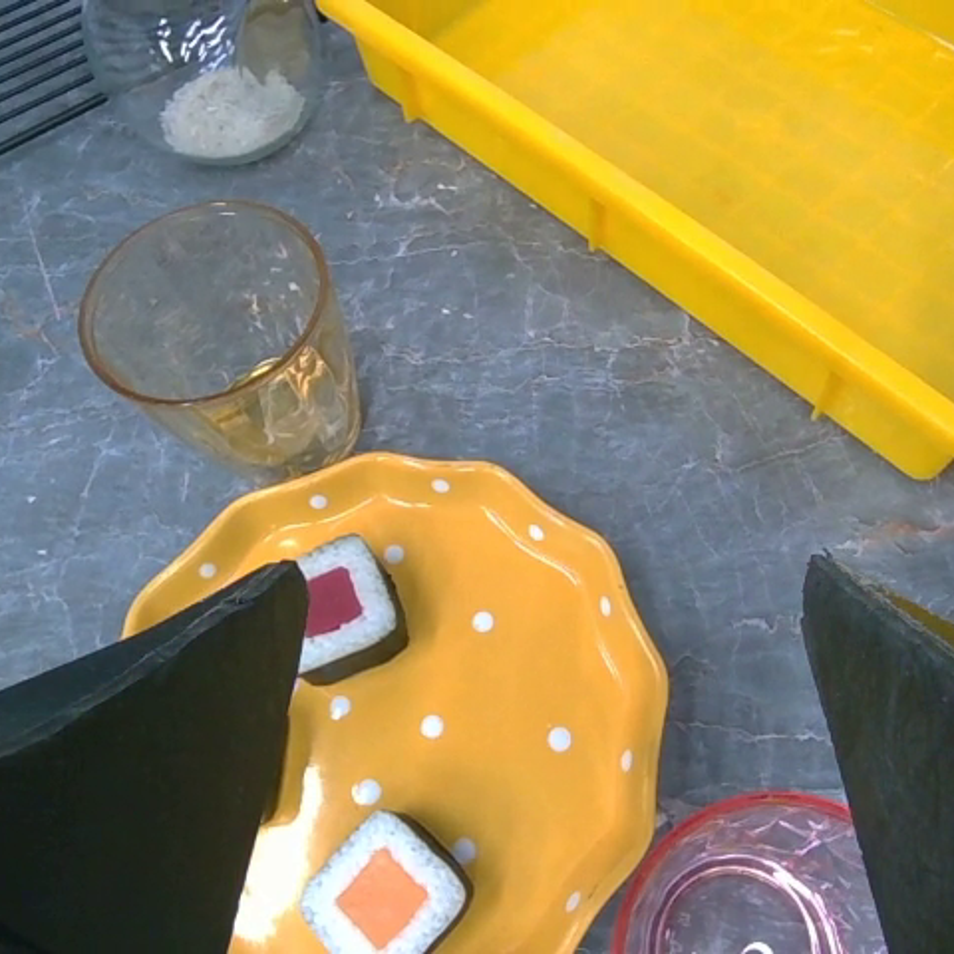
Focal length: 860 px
**Teleop check — nudging the hand 20 millimetres forward, would it still be short of the dotted yellow plate at (489, 736)? Write 1 for yes and 0 for no.**
1

**Teleop check — nudging the hand 700 millimetres forward, would it still be short of the yellow tray at (905, 179)? Write 1 for yes and 0 for no.**
0

**How far left or right of the fingertips is the dotted yellow plate at (489, 736), in millimetres? Roughly is fine.**
left 22

**how far left-right is the yellow tray at (905, 179) relative to the hand
Report lengths in millimetres. Roughly is fine.**
right 166

